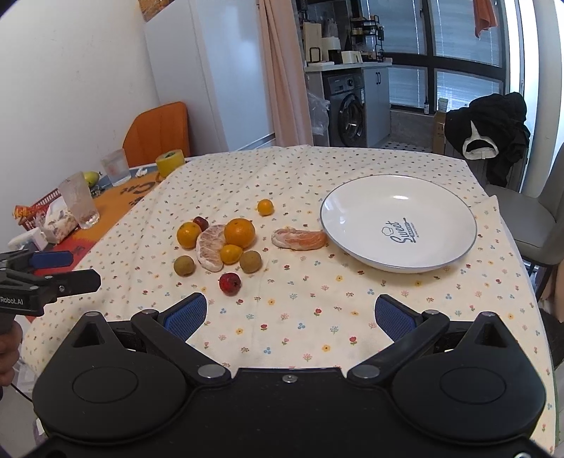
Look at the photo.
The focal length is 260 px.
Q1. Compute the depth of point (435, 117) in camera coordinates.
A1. Approximately 2018mm.

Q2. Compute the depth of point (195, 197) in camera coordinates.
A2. Approximately 503mm.

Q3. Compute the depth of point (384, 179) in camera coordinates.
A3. Approximately 386mm.

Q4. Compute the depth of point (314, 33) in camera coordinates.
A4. Approximately 1418mm.

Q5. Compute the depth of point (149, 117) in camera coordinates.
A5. Approximately 1158mm.

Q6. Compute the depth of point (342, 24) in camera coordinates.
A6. Approximately 2128mm.

